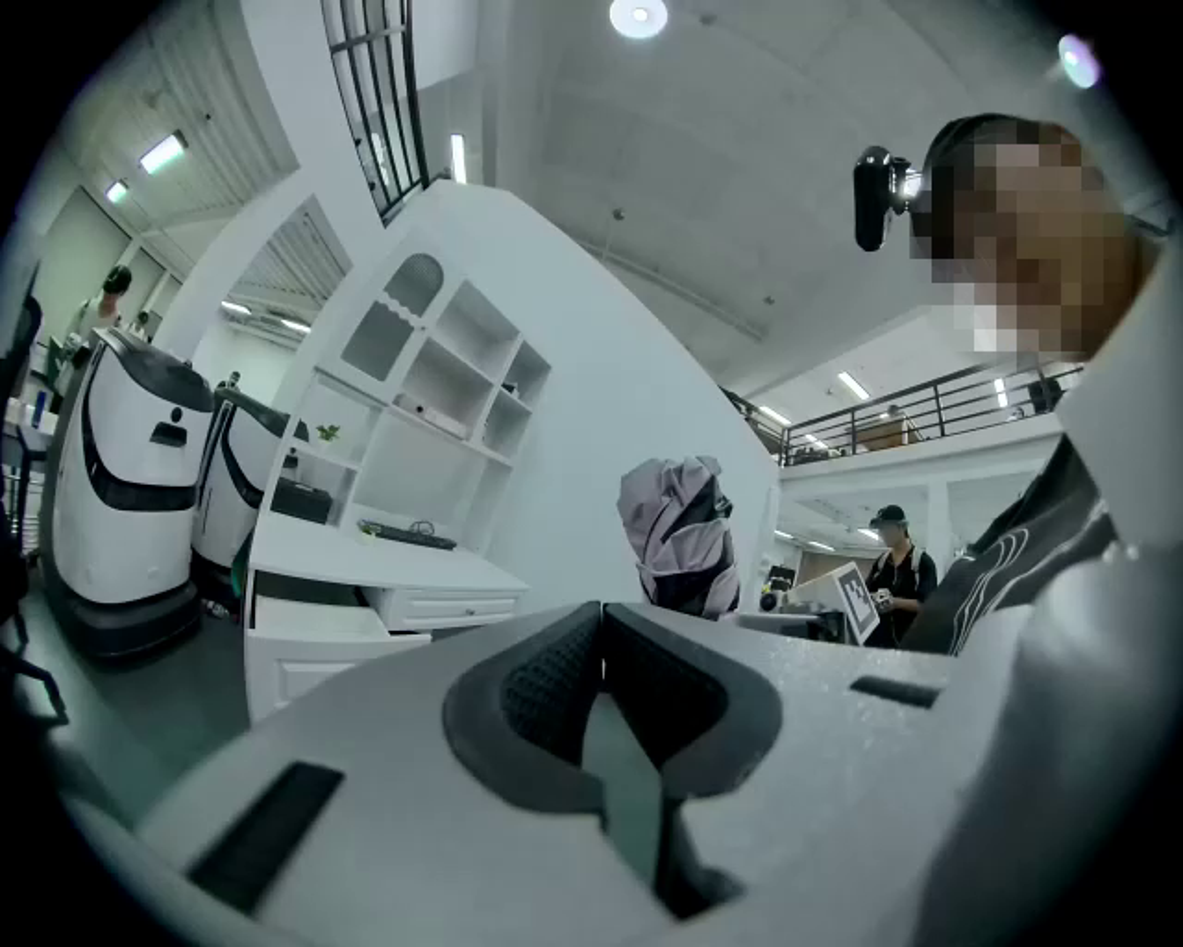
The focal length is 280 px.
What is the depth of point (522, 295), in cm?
165.4
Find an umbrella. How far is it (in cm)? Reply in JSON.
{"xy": [682, 539], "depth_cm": 17.6}
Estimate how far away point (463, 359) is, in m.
1.086
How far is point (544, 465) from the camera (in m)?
1.497
